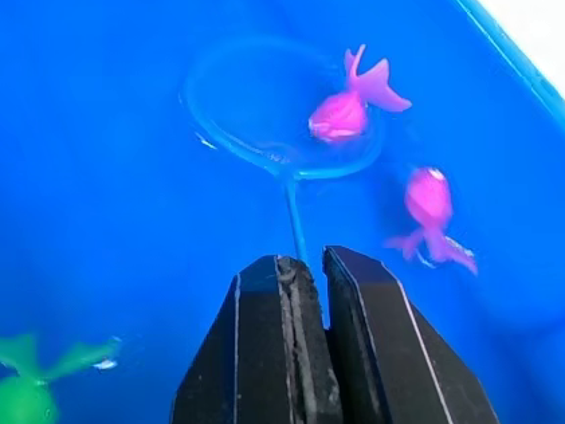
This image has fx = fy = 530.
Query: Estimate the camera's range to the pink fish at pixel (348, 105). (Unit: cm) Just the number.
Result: 18.5
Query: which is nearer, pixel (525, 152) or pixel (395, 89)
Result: pixel (525, 152)
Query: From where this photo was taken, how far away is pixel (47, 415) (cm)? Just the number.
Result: 11.5
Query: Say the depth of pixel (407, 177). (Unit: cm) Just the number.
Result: 18.1
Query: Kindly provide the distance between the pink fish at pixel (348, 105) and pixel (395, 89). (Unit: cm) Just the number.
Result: 1.8
